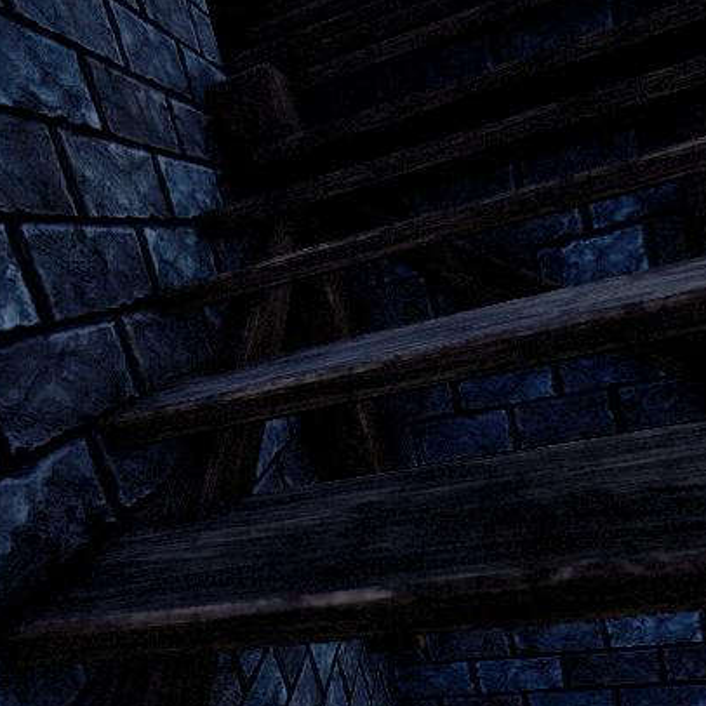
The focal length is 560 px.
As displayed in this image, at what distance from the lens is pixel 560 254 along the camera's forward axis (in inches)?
79.0

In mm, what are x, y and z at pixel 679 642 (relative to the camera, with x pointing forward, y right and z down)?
(2214, 1316, 1176)

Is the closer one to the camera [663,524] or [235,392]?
[663,524]

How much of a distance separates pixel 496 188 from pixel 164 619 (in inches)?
69.9

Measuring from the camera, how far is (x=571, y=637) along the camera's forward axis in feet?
7.54

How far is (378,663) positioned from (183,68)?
2361 mm

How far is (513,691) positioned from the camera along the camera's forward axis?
2399mm

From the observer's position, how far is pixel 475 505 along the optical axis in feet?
2.41

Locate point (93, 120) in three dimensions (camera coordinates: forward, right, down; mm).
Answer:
(1225, -565, -499)

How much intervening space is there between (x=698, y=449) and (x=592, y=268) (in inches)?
54.5

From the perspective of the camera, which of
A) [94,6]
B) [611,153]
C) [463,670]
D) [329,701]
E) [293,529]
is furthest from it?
[463,670]

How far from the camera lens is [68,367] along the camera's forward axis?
3.21 ft

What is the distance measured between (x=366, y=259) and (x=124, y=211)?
1.84ft

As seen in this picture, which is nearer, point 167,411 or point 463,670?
point 167,411

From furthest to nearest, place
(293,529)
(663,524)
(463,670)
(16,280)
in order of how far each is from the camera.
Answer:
1. (463,670)
2. (16,280)
3. (293,529)
4. (663,524)

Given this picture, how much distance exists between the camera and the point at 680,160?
1.05 m

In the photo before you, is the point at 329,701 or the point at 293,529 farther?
the point at 329,701

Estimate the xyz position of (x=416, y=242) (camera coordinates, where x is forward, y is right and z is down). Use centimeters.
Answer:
(116, 13, -22)

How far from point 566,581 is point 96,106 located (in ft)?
4.27

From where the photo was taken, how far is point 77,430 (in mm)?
961

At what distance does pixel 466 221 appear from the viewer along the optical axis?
3.72 feet

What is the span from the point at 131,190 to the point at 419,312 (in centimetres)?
116

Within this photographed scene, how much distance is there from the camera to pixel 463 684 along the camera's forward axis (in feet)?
8.00
